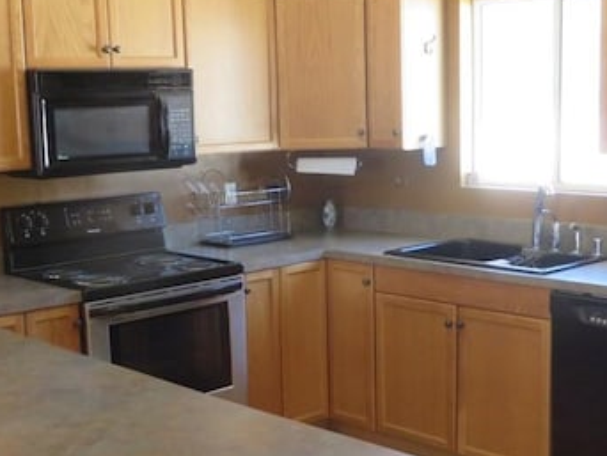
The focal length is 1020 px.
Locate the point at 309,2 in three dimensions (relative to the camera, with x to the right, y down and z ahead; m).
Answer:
(0.03, -1.03, 4.70)

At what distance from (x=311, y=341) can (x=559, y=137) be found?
1.42 meters

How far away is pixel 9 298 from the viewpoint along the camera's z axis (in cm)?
364

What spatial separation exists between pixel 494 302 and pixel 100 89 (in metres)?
1.75

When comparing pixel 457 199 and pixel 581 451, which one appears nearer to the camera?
pixel 581 451

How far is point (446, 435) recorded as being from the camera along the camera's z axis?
4223 millimetres

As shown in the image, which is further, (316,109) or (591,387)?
(316,109)

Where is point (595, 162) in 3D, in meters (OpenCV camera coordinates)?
(1.26, -0.28, 4.38)

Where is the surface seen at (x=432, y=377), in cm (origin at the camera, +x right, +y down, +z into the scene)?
(54, 62, 424)

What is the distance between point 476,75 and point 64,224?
1997mm

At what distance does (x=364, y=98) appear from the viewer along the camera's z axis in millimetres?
4646

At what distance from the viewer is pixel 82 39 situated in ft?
13.2

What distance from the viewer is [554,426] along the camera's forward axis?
3822 millimetres

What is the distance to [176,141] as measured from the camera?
4.27 metres

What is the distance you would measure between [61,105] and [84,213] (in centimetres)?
60

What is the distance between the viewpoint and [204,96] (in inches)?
178

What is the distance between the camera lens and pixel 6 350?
2.86 meters

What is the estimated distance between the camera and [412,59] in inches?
180

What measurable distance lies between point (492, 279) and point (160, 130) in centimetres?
148

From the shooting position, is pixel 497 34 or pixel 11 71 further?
pixel 497 34

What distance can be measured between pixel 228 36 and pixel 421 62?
2.88 feet
